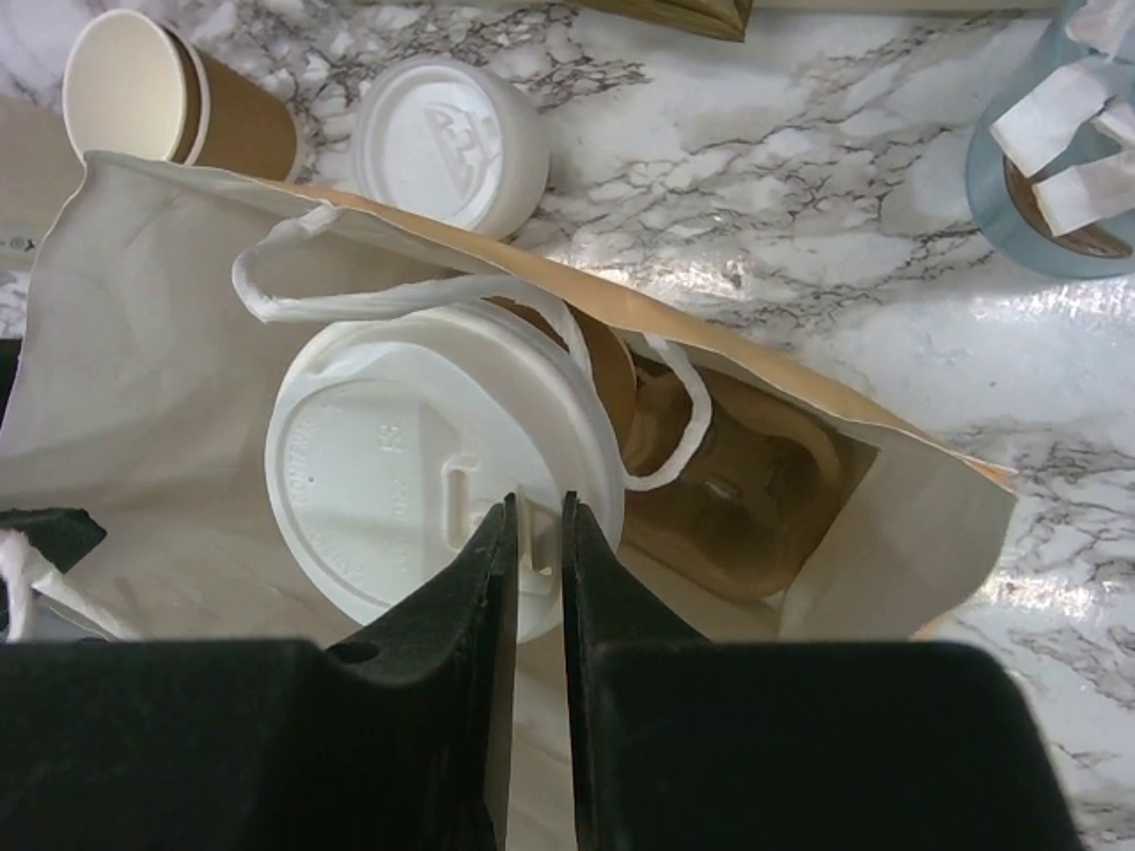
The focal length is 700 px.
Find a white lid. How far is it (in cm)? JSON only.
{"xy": [428, 415], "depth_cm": 14.9}
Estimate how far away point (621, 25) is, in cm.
37.3
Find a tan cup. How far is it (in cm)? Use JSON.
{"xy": [148, 96], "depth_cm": 35.7}
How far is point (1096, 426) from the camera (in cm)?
32.2
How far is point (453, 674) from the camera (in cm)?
6.8
